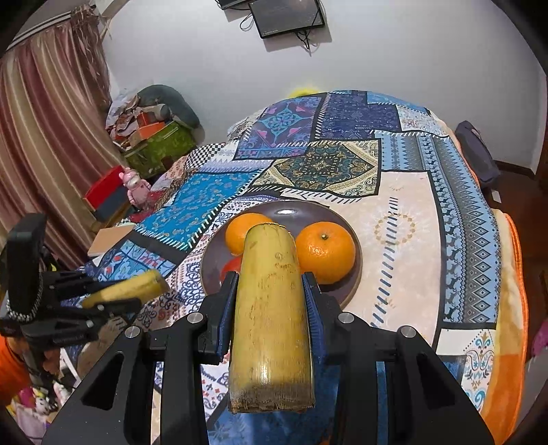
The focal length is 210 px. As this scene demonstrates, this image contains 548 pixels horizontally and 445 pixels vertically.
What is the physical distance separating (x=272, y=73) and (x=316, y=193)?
1.222 meters

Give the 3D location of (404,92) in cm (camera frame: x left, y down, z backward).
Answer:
(-85.5, -84.5, -91.7)

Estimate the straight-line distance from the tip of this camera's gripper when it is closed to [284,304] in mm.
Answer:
41

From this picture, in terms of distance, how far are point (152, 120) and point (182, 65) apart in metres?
0.488

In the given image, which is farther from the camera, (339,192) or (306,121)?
(306,121)

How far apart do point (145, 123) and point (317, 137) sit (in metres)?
1.409

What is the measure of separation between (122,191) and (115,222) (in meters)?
0.169

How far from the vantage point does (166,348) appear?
0.059 meters

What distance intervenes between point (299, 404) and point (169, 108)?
70.31 inches

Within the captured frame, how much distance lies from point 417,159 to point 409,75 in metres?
1.105

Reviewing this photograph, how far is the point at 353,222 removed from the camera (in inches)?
10.67

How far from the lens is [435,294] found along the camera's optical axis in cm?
15.6

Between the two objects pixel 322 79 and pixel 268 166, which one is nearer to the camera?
pixel 268 166

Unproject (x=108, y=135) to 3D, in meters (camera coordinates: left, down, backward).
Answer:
(1.367, -0.788, -1.309)

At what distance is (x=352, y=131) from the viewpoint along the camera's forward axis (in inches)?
16.88

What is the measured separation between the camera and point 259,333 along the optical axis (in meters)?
0.078

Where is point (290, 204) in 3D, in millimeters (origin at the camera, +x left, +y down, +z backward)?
(-33, -33, -313)

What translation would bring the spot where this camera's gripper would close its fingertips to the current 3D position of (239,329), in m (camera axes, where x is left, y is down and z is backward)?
(0.013, 0.008, 0.046)

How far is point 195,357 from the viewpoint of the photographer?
0.198 feet

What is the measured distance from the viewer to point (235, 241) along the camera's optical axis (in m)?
0.242

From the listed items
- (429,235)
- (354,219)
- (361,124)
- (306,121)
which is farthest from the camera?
(306,121)

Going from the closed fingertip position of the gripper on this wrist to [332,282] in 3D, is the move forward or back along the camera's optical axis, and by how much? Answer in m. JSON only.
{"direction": "forward", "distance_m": 0.076}

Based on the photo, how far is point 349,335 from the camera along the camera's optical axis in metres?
0.065

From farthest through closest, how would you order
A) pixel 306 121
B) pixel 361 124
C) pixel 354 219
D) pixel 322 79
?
pixel 322 79, pixel 306 121, pixel 361 124, pixel 354 219

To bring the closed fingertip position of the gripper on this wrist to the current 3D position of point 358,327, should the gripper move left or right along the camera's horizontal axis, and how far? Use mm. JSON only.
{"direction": "right", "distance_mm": 33}

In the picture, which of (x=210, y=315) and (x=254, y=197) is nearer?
(x=210, y=315)

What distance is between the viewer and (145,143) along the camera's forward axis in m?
1.254
